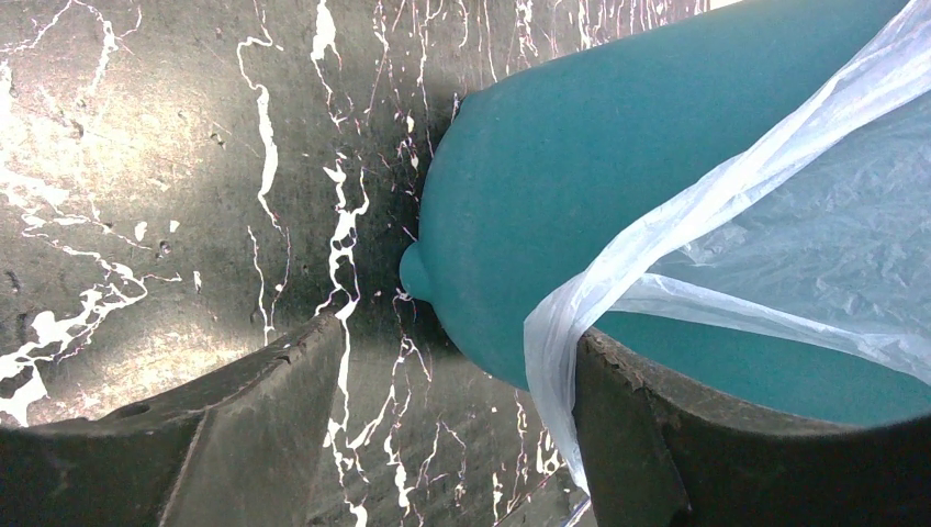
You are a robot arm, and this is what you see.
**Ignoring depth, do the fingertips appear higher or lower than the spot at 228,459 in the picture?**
The fingertips are higher in the picture.

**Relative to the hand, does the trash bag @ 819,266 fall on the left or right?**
Measured against the claw, the trash bag @ 819,266 lies right.

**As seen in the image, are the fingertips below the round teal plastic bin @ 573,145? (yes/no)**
Yes.

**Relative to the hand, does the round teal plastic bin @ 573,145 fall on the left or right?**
Measured against the claw, the round teal plastic bin @ 573,145 lies right.

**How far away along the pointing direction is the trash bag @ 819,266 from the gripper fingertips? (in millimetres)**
For the fingertips to be even with the trash bag @ 819,266, the arm must advance 9 mm.

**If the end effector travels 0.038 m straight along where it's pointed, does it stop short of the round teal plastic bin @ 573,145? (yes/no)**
yes

